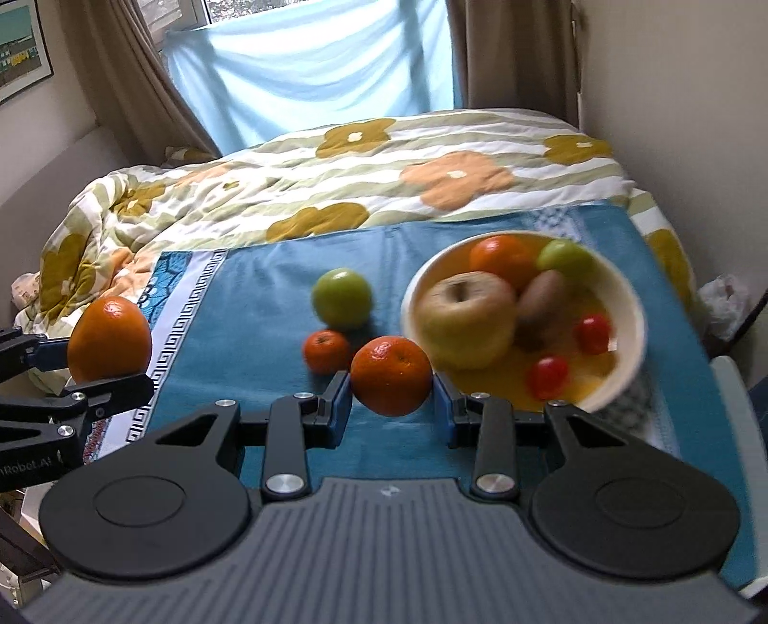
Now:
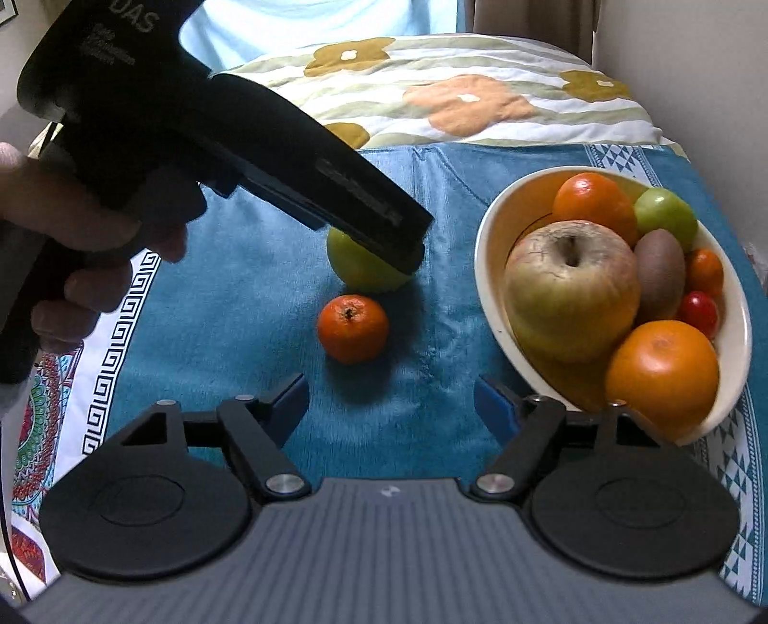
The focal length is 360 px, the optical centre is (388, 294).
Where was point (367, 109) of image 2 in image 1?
[368, 189]
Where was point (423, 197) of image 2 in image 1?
[385, 265]
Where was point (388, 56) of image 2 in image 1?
[389, 137]
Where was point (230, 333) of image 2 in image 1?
[247, 359]
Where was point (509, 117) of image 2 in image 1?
[491, 189]
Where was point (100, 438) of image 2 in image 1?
[142, 431]
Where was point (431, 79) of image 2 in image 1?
[425, 158]
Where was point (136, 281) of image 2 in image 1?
[177, 324]
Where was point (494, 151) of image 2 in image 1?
[448, 226]
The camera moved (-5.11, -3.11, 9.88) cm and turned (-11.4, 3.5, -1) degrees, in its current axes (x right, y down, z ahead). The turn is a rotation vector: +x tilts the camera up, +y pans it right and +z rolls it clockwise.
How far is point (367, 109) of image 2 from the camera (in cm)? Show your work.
Match in image 1: (368, 189)
Lens distortion: too large to triangulate
Depth: about 71.4 cm
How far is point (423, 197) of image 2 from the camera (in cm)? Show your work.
Match in image 1: (385, 265)
Lens distortion: small
Without the rotation = (385, 265) rotated by (11.4, -3.5, 1) degrees = (364, 190)
Shift in x = 364 - 423 = -59 px
Pixels from centre = 364 - 388 = -24 px
Depth = (focal length * move right - pixels from centre * move ahead) / shift = (360 * (-5.11) - (-24) * 9.88) / (-59) = (-1839.6 - (-237.12)) / (-59) = -1602.48 / (-59) = 27.2 cm
